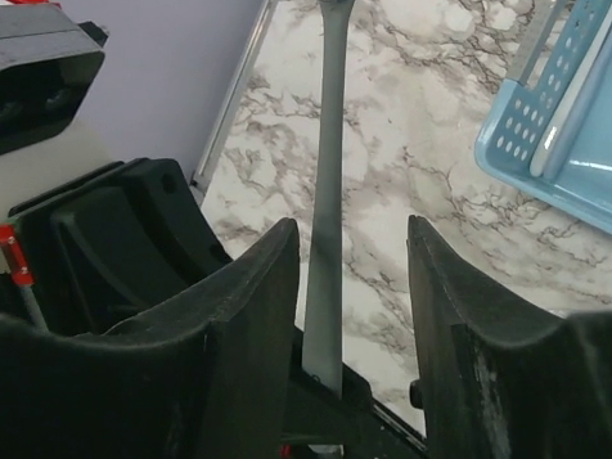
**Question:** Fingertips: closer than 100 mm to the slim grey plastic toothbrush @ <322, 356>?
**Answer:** yep

